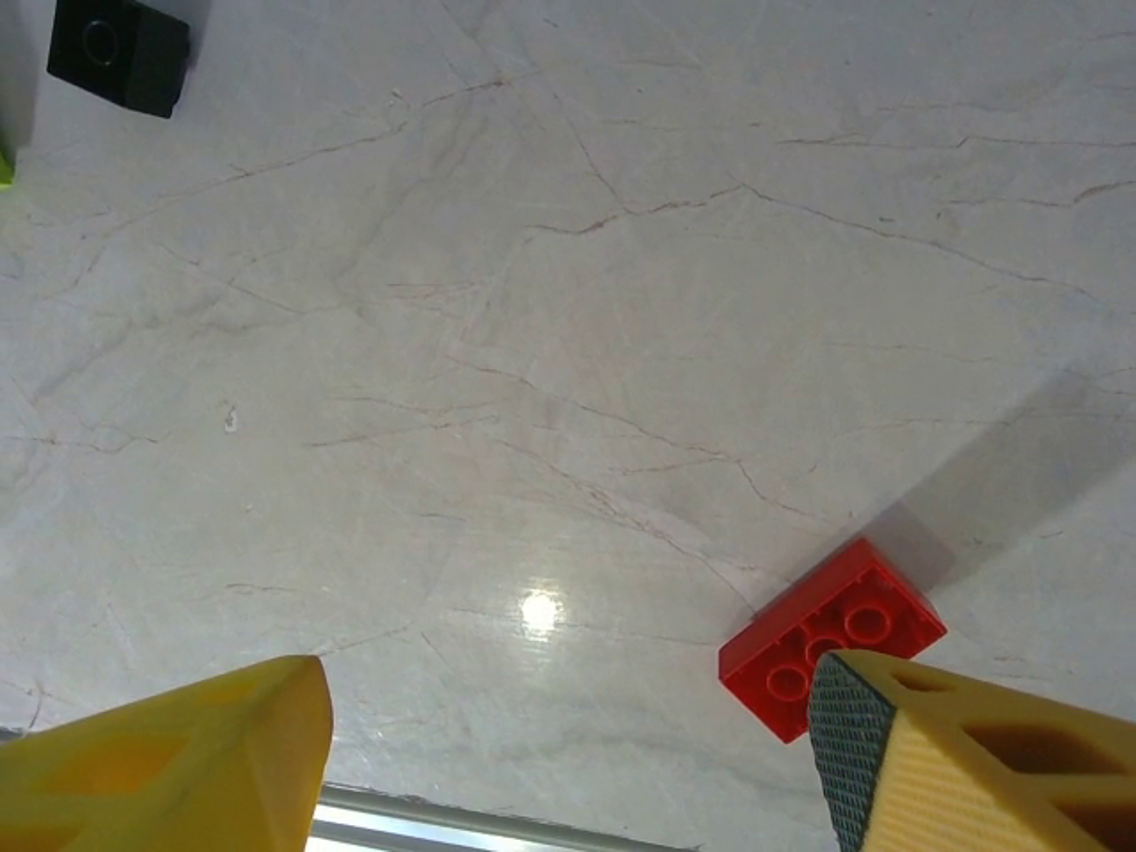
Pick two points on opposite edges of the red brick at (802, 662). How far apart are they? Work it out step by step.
Physical size ≈ 6.5 cm
Edge pixels: (746, 707), (905, 581)
Size in the image = √((905 - 746)² + (707 - 581)²) = 203 px
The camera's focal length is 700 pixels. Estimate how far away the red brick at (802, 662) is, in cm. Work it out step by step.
Depth = focal length × physical size / size in the image = 700 × 6.5 / 203 = 22.4 cm
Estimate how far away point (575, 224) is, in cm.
22.4
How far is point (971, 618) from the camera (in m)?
0.23
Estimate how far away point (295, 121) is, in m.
0.24
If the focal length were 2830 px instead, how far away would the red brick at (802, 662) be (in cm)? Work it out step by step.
Depth = focal length × physical size / size in the image = 2830 × 6.5 / 203 = 90.6 cm
